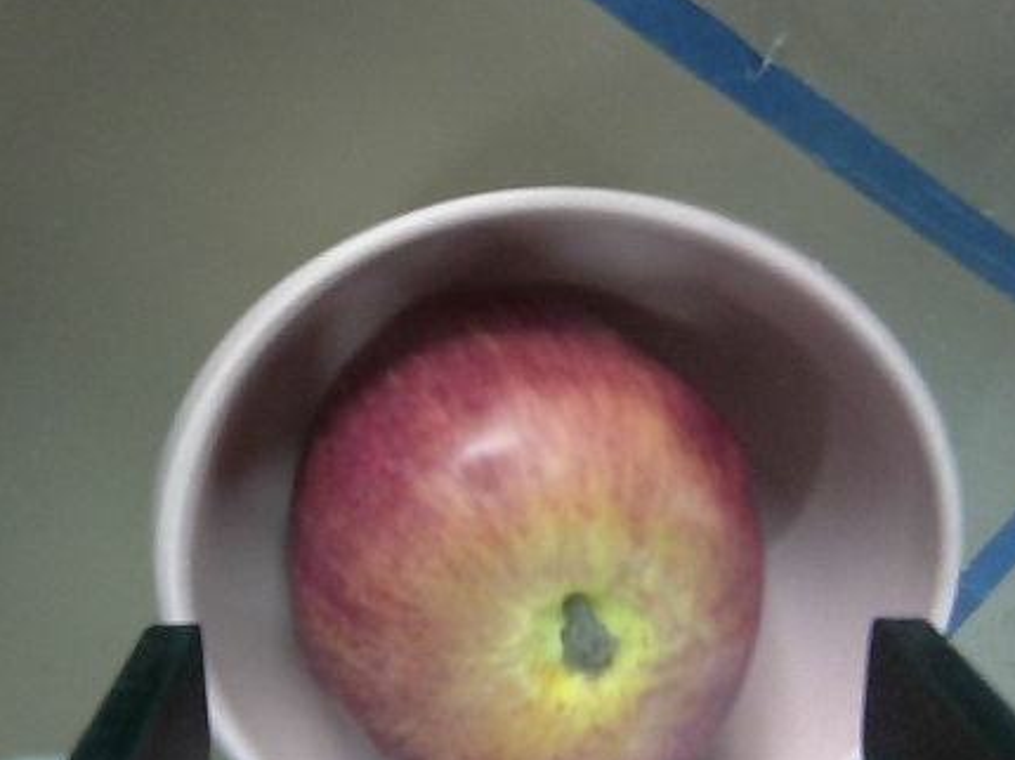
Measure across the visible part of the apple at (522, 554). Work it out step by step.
Real size ≈ 7.7 cm
Edge pixels: (291, 554), (761, 554)
Apparent size = 761 − 291 = 470 px
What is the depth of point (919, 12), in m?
0.197
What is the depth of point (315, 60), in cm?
18.7
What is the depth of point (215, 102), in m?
0.187
